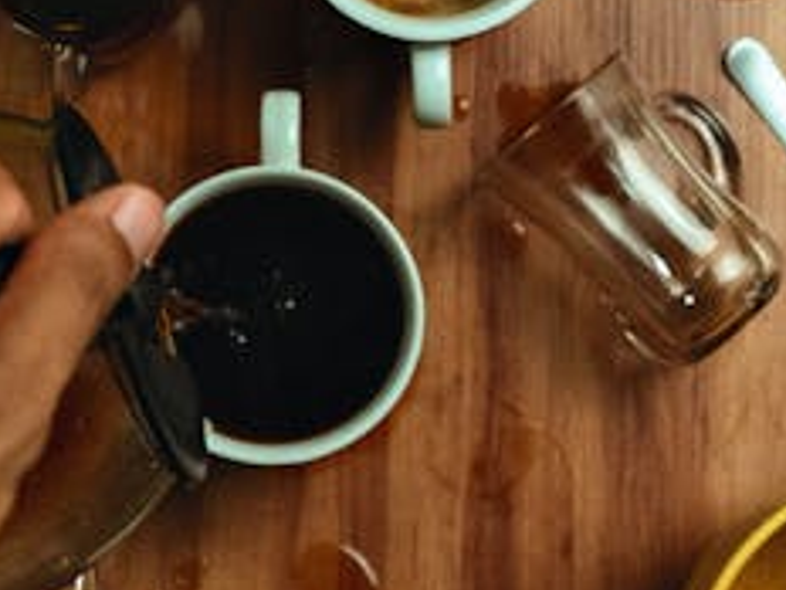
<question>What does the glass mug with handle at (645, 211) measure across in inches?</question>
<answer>Around 2.4 inches.</answer>
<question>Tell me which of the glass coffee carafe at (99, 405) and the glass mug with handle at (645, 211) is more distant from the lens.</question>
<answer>The glass mug with handle.</answer>
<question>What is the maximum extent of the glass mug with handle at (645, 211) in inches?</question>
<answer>Around 3.5 inches.</answer>
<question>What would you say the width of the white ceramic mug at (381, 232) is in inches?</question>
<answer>Around 2.8 inches.</answer>
